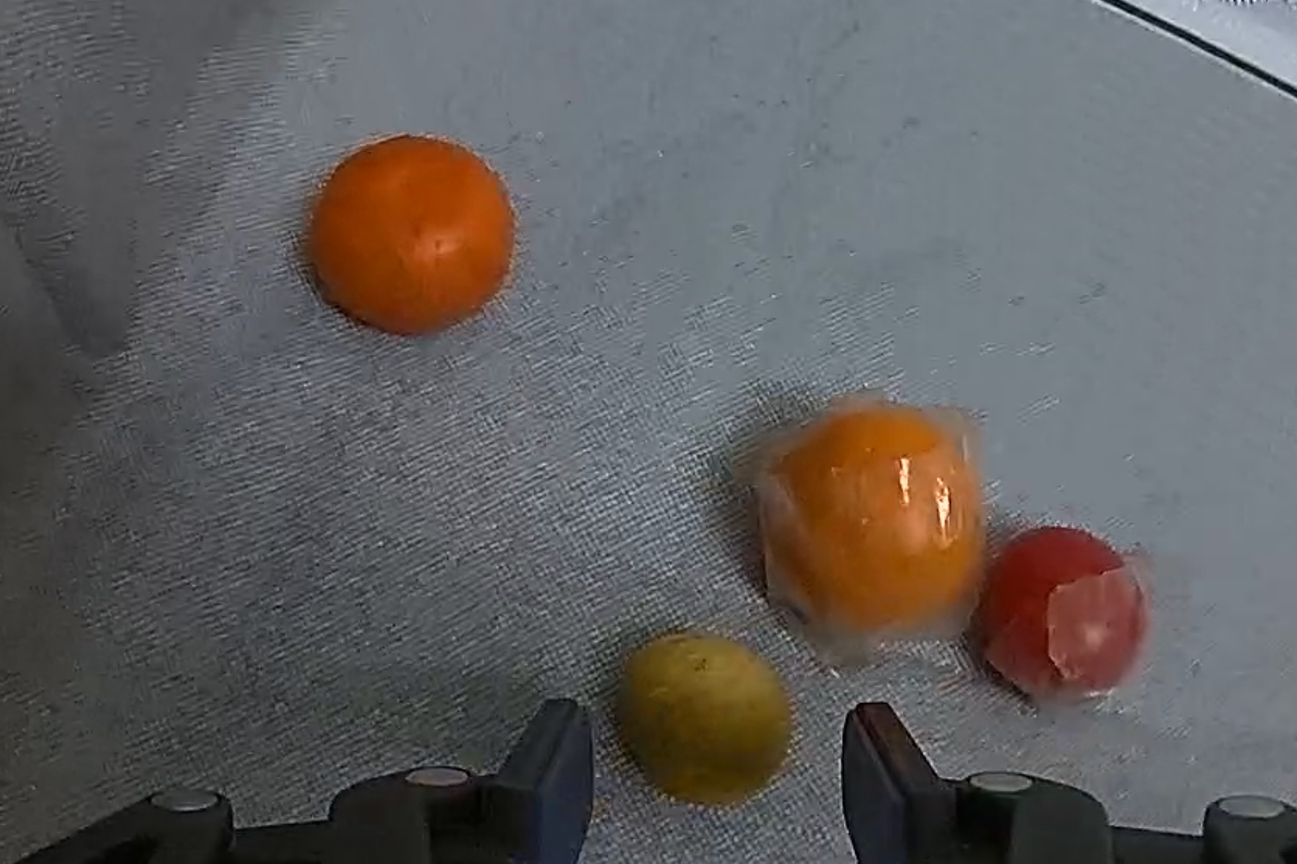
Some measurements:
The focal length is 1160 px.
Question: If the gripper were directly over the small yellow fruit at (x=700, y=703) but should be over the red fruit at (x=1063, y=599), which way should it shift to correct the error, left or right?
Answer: Right.

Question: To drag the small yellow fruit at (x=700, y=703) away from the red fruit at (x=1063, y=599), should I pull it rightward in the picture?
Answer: No.

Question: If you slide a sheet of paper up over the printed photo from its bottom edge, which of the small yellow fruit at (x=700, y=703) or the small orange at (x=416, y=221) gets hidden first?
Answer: The small yellow fruit.

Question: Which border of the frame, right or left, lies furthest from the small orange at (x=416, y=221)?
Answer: Right.

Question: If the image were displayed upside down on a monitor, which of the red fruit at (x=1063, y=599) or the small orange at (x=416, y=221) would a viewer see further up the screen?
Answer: The red fruit.

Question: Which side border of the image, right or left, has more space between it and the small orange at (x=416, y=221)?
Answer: Right.

